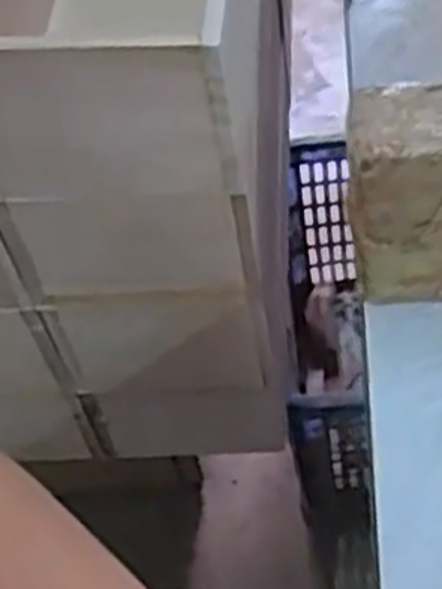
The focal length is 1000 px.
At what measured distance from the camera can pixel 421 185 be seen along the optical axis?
39.4cm

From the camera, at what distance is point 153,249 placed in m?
0.52

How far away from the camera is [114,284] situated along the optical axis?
1.784 feet

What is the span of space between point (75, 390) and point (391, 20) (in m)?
0.30

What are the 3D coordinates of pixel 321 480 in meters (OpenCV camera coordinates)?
(0.105, 0.195, 1.048)

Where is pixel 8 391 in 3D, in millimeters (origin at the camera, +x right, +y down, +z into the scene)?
(-132, 61, 639)

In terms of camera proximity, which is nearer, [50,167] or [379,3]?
[50,167]

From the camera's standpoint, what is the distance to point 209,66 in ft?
1.36

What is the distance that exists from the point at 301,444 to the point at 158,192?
0.55 m

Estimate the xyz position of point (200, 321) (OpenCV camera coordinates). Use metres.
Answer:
(-0.012, 0.015, 0.574)

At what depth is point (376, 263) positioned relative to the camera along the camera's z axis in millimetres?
440

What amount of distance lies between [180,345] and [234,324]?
0.04 m

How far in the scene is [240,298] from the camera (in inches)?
21.69

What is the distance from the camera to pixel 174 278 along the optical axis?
537mm

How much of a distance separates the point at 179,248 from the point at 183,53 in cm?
13.0

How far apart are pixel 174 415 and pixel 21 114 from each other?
275 millimetres

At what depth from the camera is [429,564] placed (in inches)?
15.24

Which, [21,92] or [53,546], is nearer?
[53,546]

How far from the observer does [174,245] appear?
0.52 m

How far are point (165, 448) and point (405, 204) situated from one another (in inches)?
13.52

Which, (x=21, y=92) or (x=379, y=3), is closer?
(x=21, y=92)

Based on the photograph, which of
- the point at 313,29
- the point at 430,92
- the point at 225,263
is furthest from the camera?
the point at 313,29

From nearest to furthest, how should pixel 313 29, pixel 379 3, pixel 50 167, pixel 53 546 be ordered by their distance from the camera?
1. pixel 53 546
2. pixel 50 167
3. pixel 379 3
4. pixel 313 29
